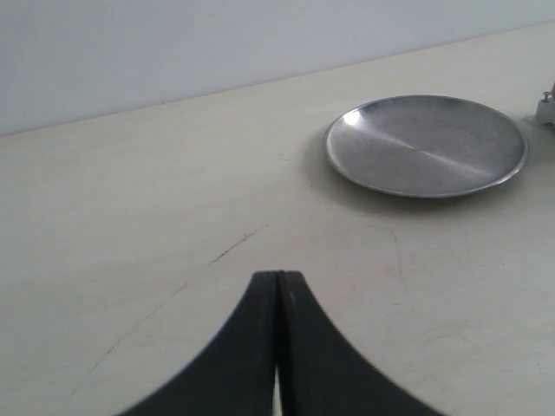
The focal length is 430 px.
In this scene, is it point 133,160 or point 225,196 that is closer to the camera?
point 225,196

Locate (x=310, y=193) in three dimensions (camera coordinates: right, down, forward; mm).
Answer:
(35, 5, 429)

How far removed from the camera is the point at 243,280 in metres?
0.349

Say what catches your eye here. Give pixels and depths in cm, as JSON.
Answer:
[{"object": "plate", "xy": [425, 143], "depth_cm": 46.9}]

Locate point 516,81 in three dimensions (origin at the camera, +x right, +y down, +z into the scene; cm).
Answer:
(31.1, -14.0, 55.8)

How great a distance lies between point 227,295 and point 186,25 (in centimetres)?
41.5

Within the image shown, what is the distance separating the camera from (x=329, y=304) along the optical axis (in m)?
0.319

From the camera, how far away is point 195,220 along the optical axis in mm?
418

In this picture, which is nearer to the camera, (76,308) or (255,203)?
(76,308)

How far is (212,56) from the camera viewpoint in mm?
630

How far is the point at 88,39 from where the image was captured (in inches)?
22.94

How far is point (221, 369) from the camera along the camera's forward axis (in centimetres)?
7.0

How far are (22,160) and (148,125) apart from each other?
0.551 ft

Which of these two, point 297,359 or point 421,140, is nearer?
point 297,359

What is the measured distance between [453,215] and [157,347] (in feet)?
0.873

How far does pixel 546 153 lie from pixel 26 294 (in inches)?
19.79

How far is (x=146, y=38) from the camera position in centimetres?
59.7

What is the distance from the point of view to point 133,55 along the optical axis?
1.987 feet
